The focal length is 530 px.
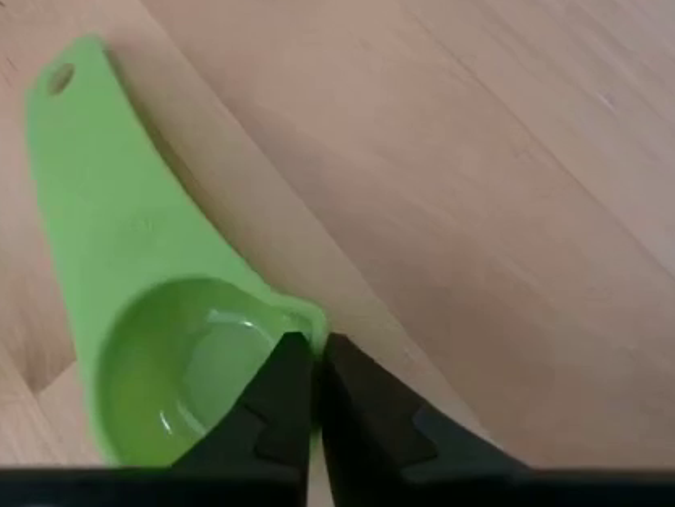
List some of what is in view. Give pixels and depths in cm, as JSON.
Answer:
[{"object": "single green measuring cup", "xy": [157, 329], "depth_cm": 12.3}]

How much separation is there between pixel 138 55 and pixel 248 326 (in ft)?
0.27

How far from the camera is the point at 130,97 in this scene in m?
0.14

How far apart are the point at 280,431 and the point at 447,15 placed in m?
0.10

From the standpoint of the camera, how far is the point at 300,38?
0.13 meters

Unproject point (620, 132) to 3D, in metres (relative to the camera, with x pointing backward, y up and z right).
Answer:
(-0.113, 0.024, 0.056)

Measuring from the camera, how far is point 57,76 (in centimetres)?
13.9

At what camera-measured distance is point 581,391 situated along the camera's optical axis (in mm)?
111

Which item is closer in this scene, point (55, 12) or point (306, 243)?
point (306, 243)

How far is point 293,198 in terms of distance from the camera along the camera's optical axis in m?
0.13

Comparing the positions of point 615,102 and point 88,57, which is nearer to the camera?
point 615,102

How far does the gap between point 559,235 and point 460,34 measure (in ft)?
0.16

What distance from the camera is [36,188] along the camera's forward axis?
14.2cm

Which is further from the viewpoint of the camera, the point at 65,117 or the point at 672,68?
the point at 65,117

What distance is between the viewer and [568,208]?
11.4 cm

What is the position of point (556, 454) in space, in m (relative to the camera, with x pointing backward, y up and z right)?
(-0.111, -0.041, 0.044)

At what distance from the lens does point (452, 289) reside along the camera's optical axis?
0.384 ft

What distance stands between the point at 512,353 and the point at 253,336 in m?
0.06
